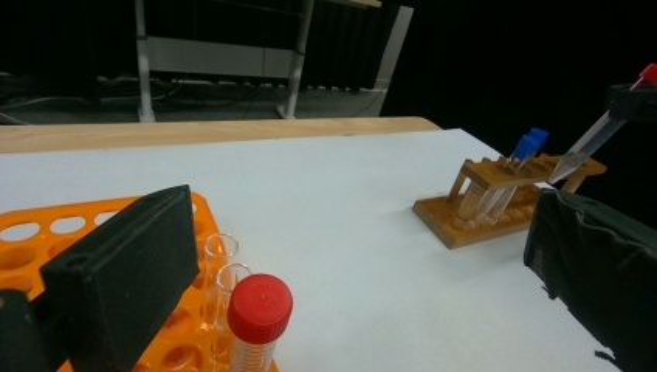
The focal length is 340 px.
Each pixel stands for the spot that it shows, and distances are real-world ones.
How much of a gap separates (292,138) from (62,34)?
140.5 centimetres

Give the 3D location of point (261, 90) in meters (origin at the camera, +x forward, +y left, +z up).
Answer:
(2.245, 0.444, 0.638)

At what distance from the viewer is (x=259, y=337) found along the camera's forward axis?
0.344ft

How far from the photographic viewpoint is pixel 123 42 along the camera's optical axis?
5.816ft

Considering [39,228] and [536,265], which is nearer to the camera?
[536,265]

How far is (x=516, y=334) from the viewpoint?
0.28 metres

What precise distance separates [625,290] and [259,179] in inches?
13.40

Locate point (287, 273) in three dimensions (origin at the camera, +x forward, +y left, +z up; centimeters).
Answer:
(27.6, 3.3, -7.2)

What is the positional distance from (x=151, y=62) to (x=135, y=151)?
140.9cm

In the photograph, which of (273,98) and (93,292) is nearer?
(93,292)

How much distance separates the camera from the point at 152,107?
1720mm

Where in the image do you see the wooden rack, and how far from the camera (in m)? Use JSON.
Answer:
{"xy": [496, 203], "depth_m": 0.373}

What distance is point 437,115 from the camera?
4.480ft

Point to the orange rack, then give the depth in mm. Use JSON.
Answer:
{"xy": [47, 233], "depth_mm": 198}

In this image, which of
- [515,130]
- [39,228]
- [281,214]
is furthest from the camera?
[515,130]

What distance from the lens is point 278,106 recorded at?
2043 mm

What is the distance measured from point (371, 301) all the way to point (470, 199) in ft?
0.49

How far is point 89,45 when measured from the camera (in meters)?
1.30

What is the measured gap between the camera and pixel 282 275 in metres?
0.27
